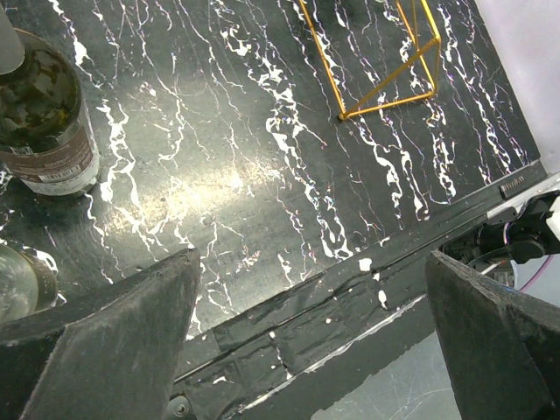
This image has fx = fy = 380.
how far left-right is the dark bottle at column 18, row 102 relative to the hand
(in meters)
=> For the dark bottle at column 18, row 102: 0.172 m to the left.
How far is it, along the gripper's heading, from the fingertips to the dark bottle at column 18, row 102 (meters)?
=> Estimated 0.107 m.
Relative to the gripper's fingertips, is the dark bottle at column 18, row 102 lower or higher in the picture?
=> The dark bottle at column 18, row 102 is higher in the picture.
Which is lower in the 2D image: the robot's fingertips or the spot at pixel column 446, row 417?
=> The spot at pixel column 446, row 417 is lower in the 2D image.
